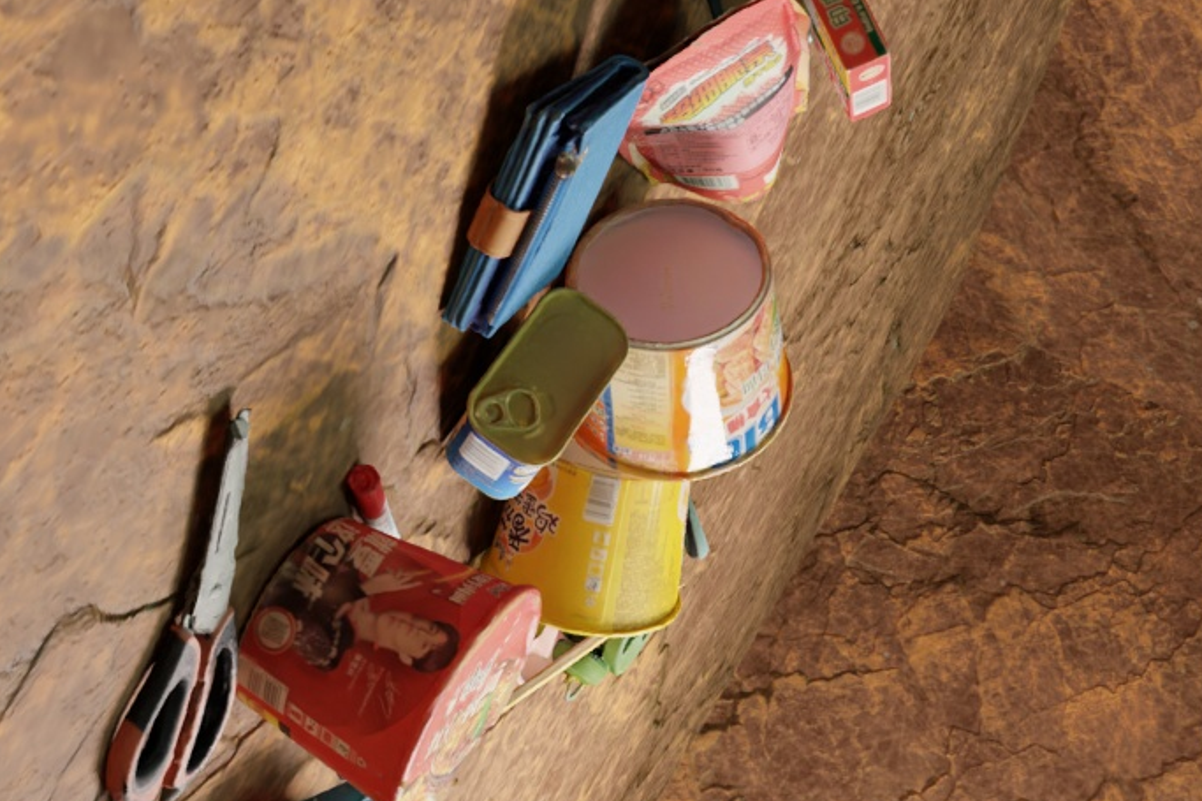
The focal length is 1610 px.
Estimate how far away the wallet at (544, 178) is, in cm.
80.8
